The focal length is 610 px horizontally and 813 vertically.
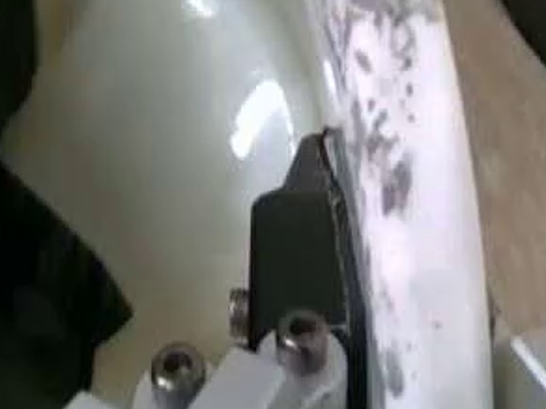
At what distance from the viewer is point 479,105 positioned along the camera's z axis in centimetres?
38.3

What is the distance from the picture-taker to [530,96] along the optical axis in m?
0.385

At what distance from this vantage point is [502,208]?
38.3cm

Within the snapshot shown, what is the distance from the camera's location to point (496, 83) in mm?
384

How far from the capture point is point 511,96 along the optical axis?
1.261ft
